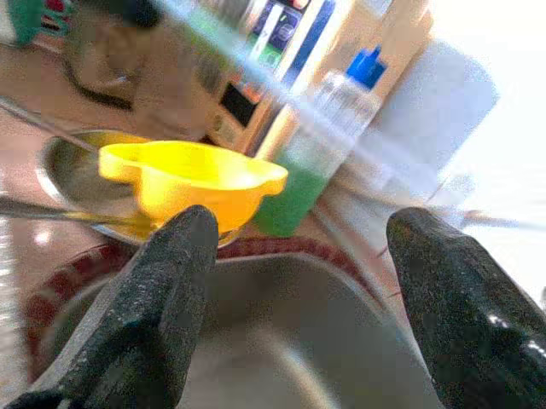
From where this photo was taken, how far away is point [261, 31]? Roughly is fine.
39 cm.
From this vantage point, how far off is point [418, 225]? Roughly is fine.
9 cm.
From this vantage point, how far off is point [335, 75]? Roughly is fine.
32 cm.
